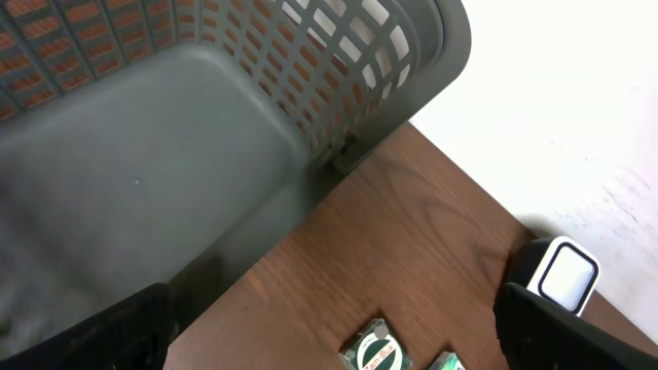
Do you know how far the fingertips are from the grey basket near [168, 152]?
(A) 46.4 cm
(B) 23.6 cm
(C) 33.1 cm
(C)
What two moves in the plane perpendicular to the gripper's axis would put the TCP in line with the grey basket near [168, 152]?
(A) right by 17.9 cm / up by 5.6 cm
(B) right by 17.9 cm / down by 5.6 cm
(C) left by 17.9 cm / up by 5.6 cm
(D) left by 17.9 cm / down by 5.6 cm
(D)
